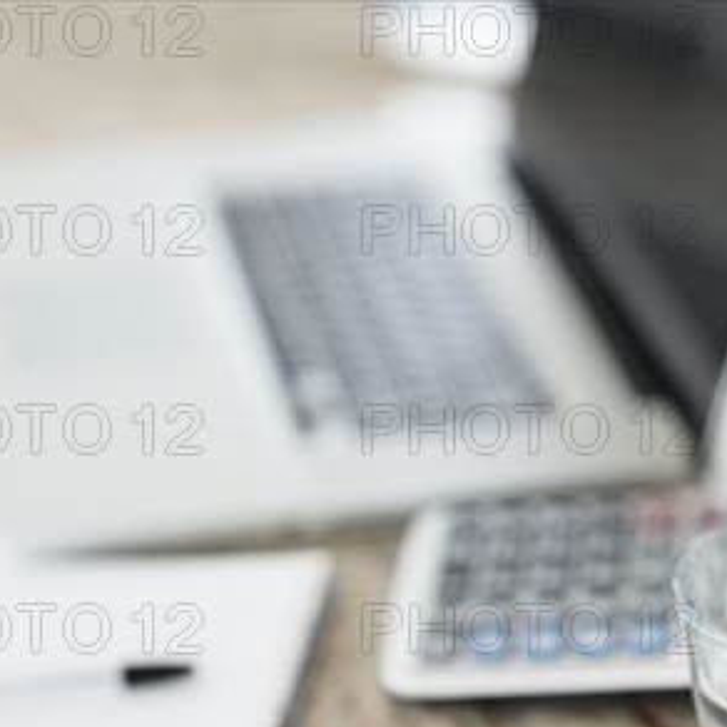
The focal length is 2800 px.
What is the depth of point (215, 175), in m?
1.393
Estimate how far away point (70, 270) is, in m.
1.292
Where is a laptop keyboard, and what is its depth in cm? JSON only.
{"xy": [372, 309], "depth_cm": 123.0}
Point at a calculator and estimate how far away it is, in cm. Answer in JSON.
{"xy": [541, 596], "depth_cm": 96.9}
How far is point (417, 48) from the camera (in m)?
1.631
